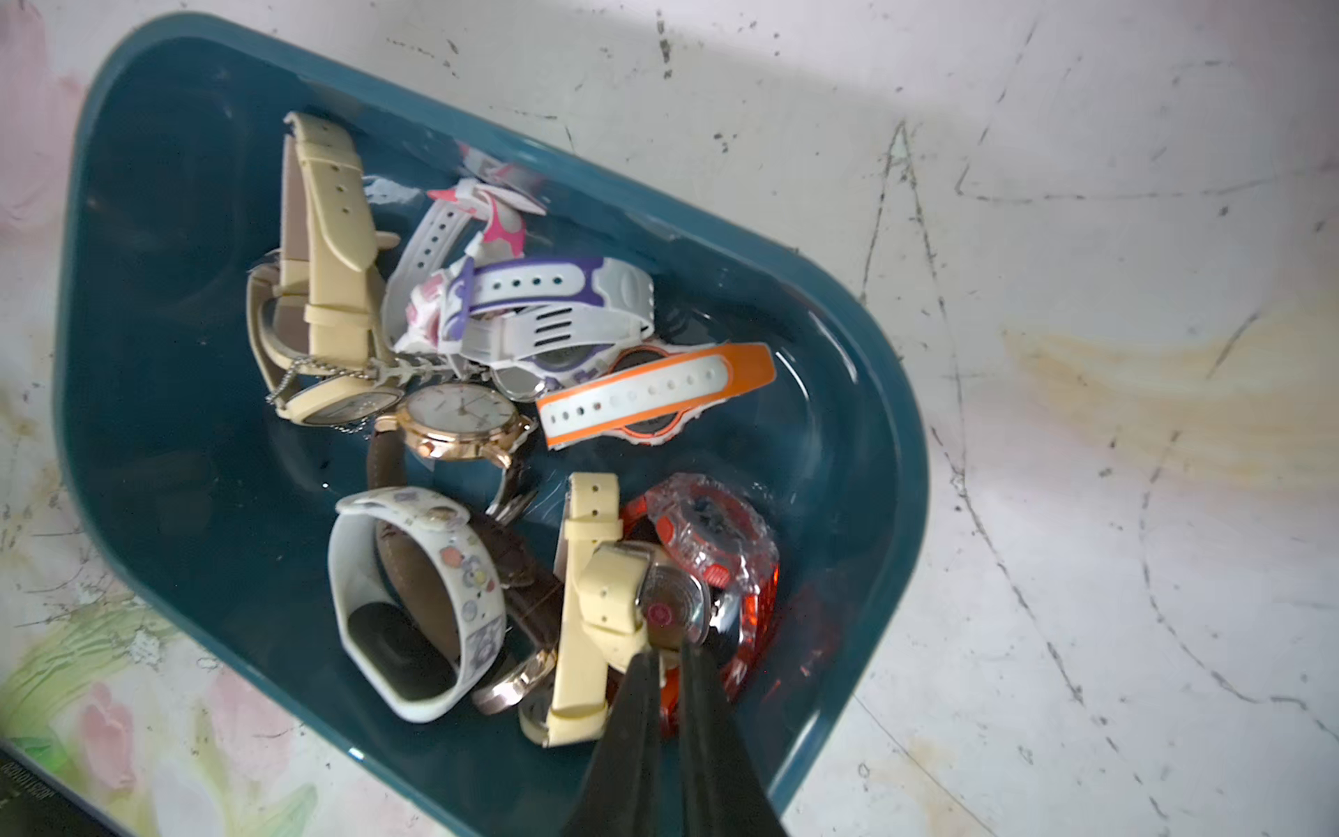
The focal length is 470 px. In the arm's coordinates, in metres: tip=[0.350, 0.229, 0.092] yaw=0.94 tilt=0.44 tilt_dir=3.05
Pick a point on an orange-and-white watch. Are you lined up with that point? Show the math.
Orange-and-white watch: pixel (652, 393)
Going straight down, the gripper lands at: (699, 587)
Gap right in the picture ≈ -0.012 m
Gap up in the picture ≈ 0.052 m
Picture right, in the arm's axes = (cos(yaw), sin(yaw)) = (cos(0.94), sin(0.94)) = (0.590, 0.808)
Picture up, in the arm's axes = (-sin(yaw), cos(yaw)) = (-0.808, 0.590)
Move = gap right × picture right + gap up × picture up = -0.012 × (0.590, 0.808) + 0.052 × (-0.808, 0.590) = (-0.049, 0.021) m
Goal = tip + move = (0.350, 0.229) + (-0.049, 0.021) = (0.301, 0.250) m
Distance to move = √((-0.049)² + 0.021²) = 0.053 m
Lined up (within 0.02 m)? 0.053 ≥ 0.02, so no
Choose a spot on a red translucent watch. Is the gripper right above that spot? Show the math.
Red translucent watch: pixel (713, 537)
Going straight down, the gripper lands at: (699, 587)
Gap right in the picture ≈ 0.004 m
Gap up in the picture ≈ 0.014 m
Picture right, in the arm's axes = (cos(yaw), sin(yaw)) = (cos(0.94), sin(0.94)) = (0.590, 0.808)
Picture up, in the arm's axes = (-sin(yaw), cos(yaw)) = (-0.808, 0.590)
Move = gap right × picture right + gap up × picture up = 0.004 × (0.590, 0.808) + 0.014 × (-0.808, 0.590) = (-0.009, 0.011) m
Goal = tip + move = (0.350, 0.229) + (-0.009, 0.011) = (0.341, 0.240) m
Distance to move = √((-0.009)² + 0.011²) = 0.014 m
Lined up (within 0.02 m)? 0.014 < 0.02, so yes
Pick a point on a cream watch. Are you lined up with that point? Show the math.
Cream watch: pixel (600, 600)
Going straight down, the gripper lands at: (699, 587)
Gap right in the picture ≈ -0.019 m
Gap up in the picture ≈ 0.006 m, ignoring height (the point only appears below the landing spot because of the viewpoint)
Picture right, in the arm's axes = (cos(yaw), sin(yaw)) = (cos(0.94), sin(0.94)) = (0.590, 0.808)
Picture up, in the arm's axes = (-sin(yaw), cos(yaw)) = (-0.808, 0.590)
Move = gap right × picture right + gap up × picture up = -0.019 × (0.590, 0.808) + 0.006 × (-0.808, 0.590) = (-0.016, -0.012) m
Goal = tip + move = (0.350, 0.229) + (-0.016, -0.012) = (0.334, 0.217) m
Distance to move = √((-0.016)² + (-0.012)²) = 0.02000 m
Lined up (within 0.02 m)? 0.02000 ≥ 0.02, so no
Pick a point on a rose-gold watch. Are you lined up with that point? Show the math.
Rose-gold watch: pixel (456, 419)
Going straight down, the gripper lands at: (699, 587)
Gap right in the picture ≈ -0.079 m
Gap up in the picture ≈ 0.042 m
Picture right, in the arm's axes = (cos(yaw), sin(yaw)) = (cos(0.94), sin(0.94)) = (0.590, 0.808)
Picture up, in the arm's axes = (-sin(yaw), cos(yaw)) = (-0.808, 0.590)
Move = gap right × picture right + gap up × picture up = -0.079 × (0.590, 0.808) + 0.042 × (-0.808, 0.590) = (-0.081, -0.039) m
Goal = tip + move = (0.350, 0.229) + (-0.081, -0.039) = (0.269, 0.190) m
Distance to move = √((-0.081)² + (-0.039)²) = 0.090 m
Lined up (within 0.02 m)? 0.090 ≥ 0.02, so no
